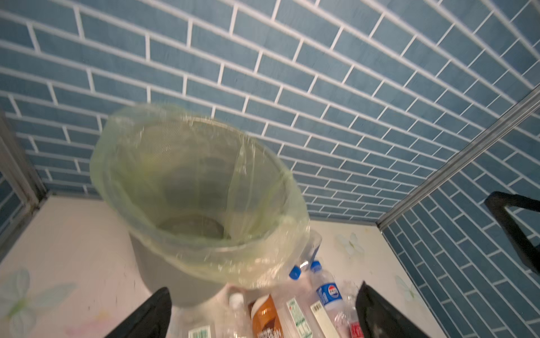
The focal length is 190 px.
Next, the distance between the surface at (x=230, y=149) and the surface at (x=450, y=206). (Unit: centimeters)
81 cm.
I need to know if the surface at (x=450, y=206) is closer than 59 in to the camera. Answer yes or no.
Yes.
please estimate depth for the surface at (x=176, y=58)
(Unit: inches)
13 in.
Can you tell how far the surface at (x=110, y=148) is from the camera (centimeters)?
24 cm.
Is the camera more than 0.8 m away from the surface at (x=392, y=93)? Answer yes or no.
No.
